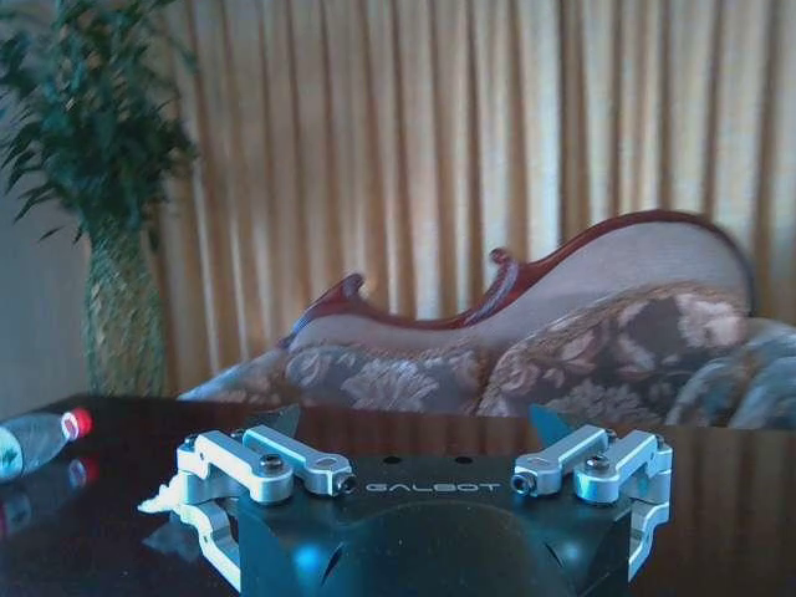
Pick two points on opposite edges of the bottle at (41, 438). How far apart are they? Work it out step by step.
Physical size ≈ 5.8 cm
Opposite edges: (33, 413), (49, 460)
Apparent size = √((49 − 33)² + (460 − 413)²) = 50 px
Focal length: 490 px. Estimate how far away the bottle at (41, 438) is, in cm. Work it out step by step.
Distance = focal length × physical size / apparent size = 490 × 5.8 / 50 = 56.8 cm
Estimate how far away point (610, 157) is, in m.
2.143
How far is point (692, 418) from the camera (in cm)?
109.3
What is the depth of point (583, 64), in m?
2.107
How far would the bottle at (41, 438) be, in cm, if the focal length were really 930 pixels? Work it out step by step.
Distance = focal length × physical size / apparent size = 930 × 5.8 / 50 = 107.9 cm
